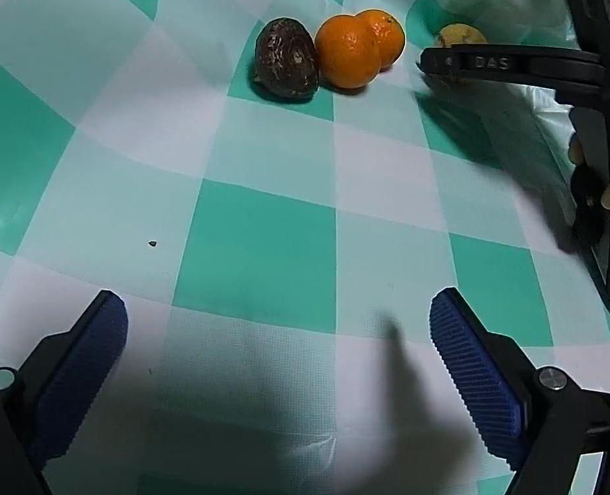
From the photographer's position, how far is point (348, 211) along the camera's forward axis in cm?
16.9

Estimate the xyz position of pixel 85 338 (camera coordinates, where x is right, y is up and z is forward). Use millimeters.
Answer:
(-52, -24, 86)

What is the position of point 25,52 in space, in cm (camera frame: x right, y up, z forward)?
(-9.5, 6.3, 10.1)

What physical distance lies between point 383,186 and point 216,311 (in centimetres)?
9.8

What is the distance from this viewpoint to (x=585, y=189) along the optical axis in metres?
0.182

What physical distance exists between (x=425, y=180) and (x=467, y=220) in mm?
30

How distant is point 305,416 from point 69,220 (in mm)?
102

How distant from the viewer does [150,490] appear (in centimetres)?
9.3

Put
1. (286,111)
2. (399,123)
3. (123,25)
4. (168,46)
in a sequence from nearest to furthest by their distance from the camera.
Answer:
(123,25)
(168,46)
(286,111)
(399,123)

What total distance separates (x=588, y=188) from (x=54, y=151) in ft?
0.831

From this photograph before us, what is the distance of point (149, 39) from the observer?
144 millimetres

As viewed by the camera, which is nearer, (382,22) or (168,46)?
(168,46)

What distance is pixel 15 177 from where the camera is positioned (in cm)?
11.4

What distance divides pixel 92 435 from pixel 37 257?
0.061 metres

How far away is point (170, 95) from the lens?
6.38 inches

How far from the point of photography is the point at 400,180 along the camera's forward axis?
191 mm

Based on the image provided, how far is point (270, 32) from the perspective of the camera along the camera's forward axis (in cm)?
17.6

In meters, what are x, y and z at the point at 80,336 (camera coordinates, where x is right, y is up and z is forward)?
(-0.052, -0.023, 0.084)

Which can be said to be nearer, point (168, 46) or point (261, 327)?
point (261, 327)

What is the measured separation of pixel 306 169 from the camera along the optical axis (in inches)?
6.91

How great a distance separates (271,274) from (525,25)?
261 millimetres

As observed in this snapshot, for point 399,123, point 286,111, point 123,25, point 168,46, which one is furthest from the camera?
point 399,123

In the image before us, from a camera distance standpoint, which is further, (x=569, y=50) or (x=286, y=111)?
(x=286, y=111)
